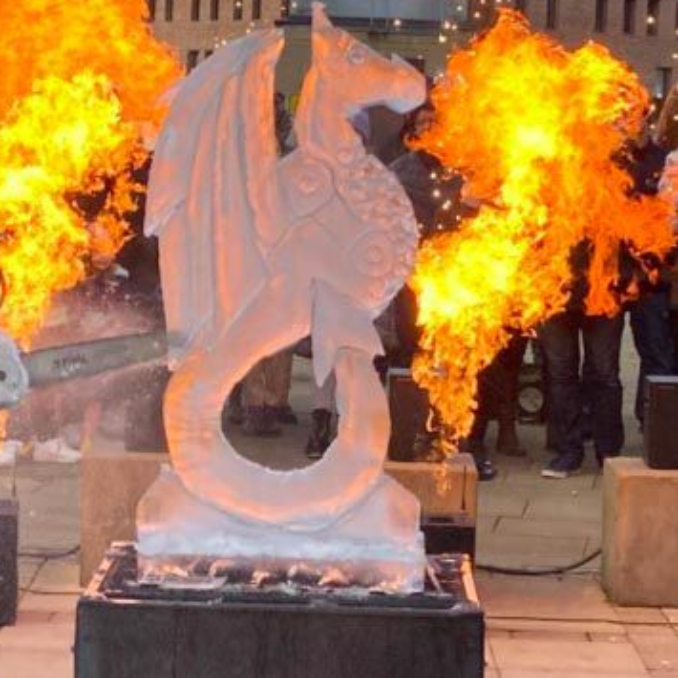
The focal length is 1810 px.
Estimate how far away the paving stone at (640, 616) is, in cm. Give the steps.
Edge pixels: (618, 615), (675, 618)
Actual span ≈ 23.0 cm
Span in the image = √((675 − 618)² + (618 − 615)²) = 57 px
Depth = focal length × actual span ÷ span in the image = 1810 × 23.0 ÷ 57 = 730.4 cm
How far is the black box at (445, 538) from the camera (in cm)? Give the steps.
Edge pixels: (420, 528), (476, 528)
Actual span ≈ 21.6 cm
Span in the image = 476 − 420 = 56 px
Depth = focal length × actual span ÷ span in the image = 1810 × 21.6 ÷ 56 = 698.1 cm
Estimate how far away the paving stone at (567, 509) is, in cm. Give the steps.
Edge pixels: (527, 507), (601, 507)
Actual span ≈ 37.0 cm
Span in the image = 601 − 527 = 74 px
Depth = focal length × actual span ÷ span in the image = 1810 × 37.0 ÷ 74 = 905.0 cm
